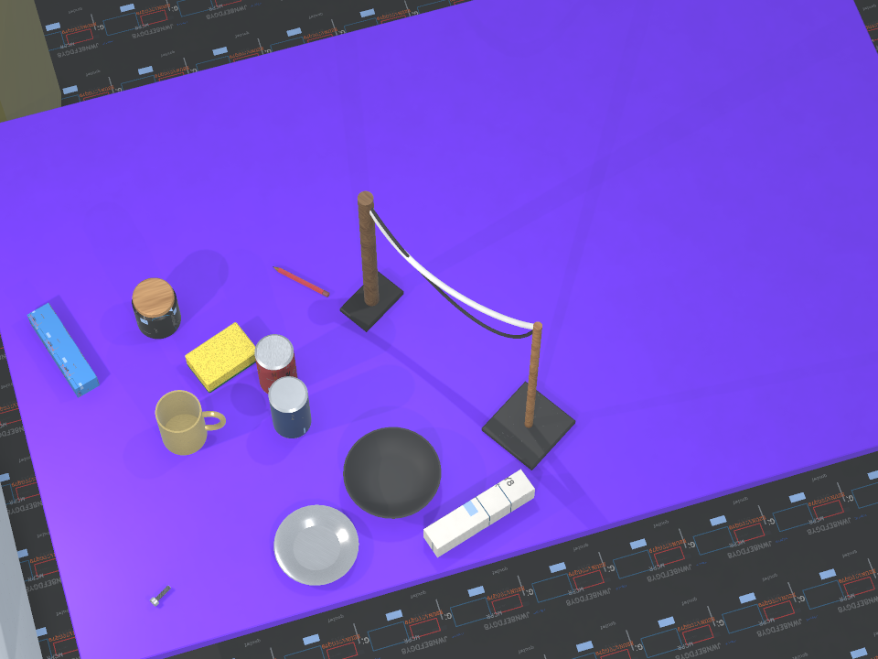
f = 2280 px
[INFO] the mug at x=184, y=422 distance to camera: 390 centimeters
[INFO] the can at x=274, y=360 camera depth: 382 centimeters
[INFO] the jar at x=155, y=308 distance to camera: 389 centimeters
